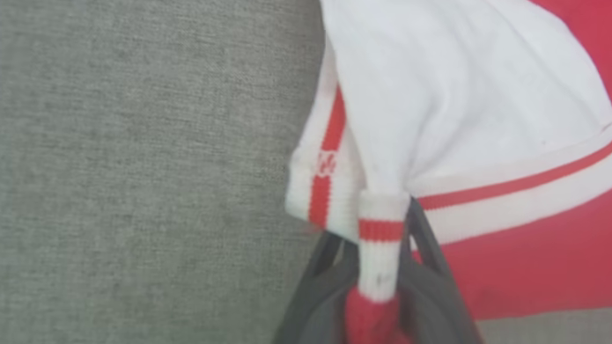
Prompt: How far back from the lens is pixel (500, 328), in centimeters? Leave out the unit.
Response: 17.4

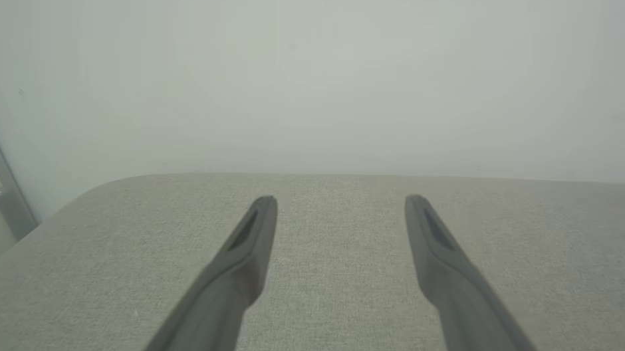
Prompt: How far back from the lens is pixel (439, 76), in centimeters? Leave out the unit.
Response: 56.2

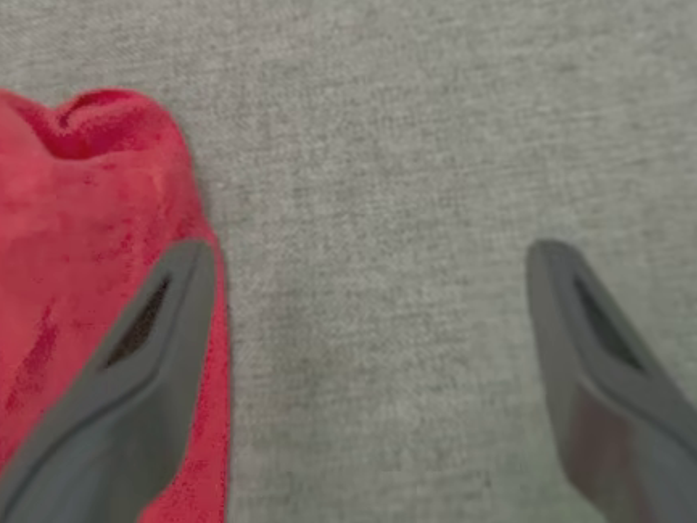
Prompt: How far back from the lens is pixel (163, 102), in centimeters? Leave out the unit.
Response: 14.8

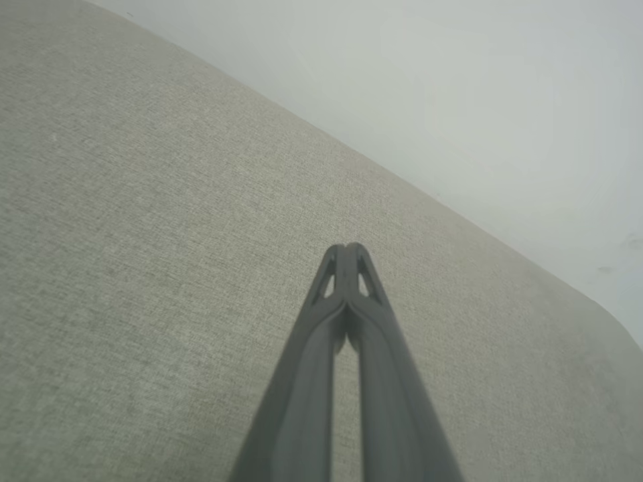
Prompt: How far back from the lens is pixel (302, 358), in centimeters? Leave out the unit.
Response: 6.7

